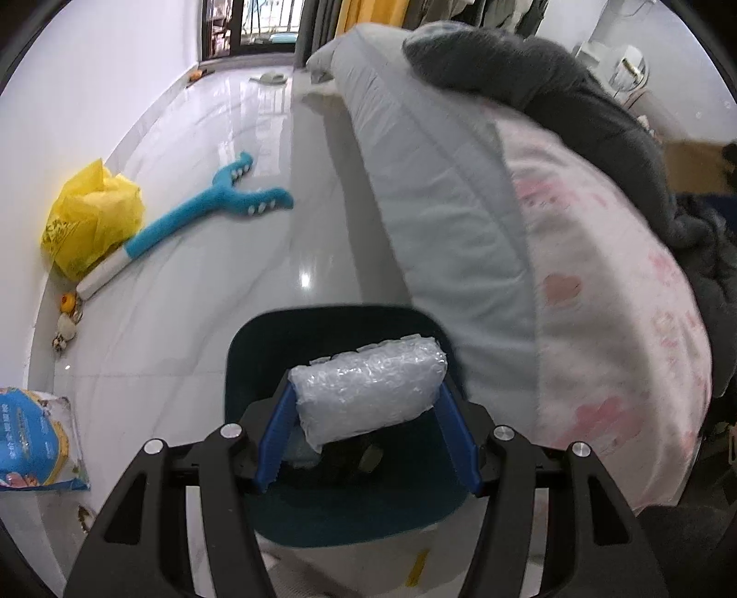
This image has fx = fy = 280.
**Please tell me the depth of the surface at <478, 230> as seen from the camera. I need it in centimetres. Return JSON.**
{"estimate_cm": 26.2}

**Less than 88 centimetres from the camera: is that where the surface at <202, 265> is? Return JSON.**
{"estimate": true}

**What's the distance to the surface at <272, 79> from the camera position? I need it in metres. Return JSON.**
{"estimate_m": 1.117}

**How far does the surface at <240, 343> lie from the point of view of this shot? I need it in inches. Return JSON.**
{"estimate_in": 9.4}

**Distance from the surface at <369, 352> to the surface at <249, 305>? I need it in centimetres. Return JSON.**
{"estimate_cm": 49.5}

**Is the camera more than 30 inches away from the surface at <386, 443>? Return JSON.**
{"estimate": false}

